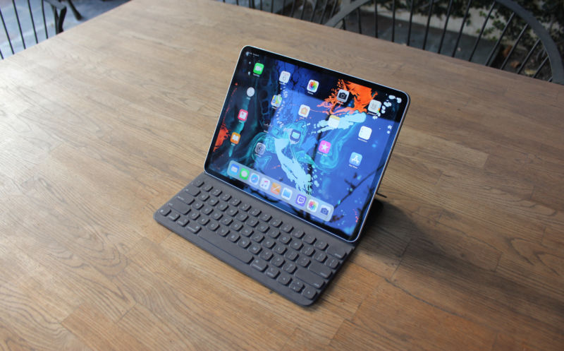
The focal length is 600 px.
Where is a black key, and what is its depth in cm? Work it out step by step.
Location: (226, 246)
Edges: (200, 232), (252, 260)
Size in pixels = √((252 − 200)² + (260 − 232)²) = 59 px
Physical size ≈ 8.5 cm
Distance = focal length × physical size ÷ size in pixels = 600 × 8.5 ÷ 59 = 86.4 cm
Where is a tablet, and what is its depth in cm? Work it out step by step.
Location: (306, 138)
Edges: (225, 100), (382, 175)
Size in pixels = √((382 − 225)² + (175 − 100)²) = 174 px
Physical size ≈ 25.9 cm
Distance = focal length × physical size ÷ size in pixels = 600 × 25.9 ÷ 174 = 89.3 cm
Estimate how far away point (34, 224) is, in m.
0.939
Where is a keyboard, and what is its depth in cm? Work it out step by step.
Location: (256, 238)
Edges: (171, 198), (333, 276)
Size in pixels = √((333 − 171)² + (276 − 198)²) = 180 px
Physical size ≈ 26.5 cm
Distance = focal length × physical size ÷ size in pixels = 600 × 26.5 ÷ 180 = 88.3 cm
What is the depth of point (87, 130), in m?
1.125
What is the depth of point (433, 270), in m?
0.861
